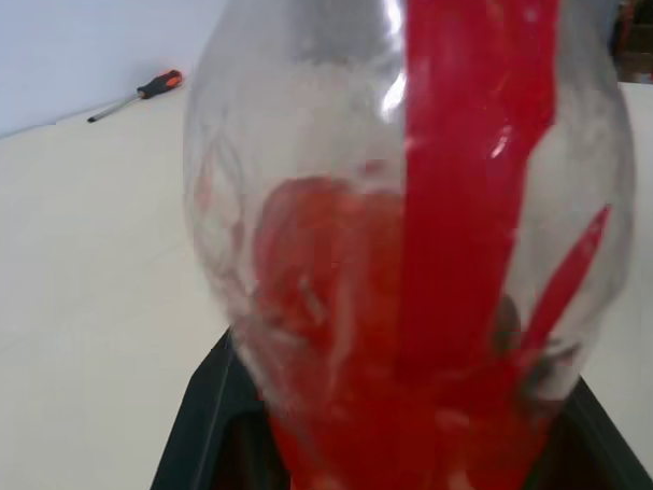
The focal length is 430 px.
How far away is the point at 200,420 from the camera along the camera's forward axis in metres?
0.061

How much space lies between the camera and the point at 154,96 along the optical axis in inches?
23.77

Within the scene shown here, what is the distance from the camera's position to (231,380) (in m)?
0.066

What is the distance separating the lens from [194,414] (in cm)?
6.2

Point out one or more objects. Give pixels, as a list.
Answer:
- red drink (460, 204)

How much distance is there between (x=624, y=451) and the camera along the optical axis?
0.062 meters

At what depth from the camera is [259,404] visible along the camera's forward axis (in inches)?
2.53

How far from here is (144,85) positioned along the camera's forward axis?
602 mm

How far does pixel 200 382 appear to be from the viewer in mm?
66
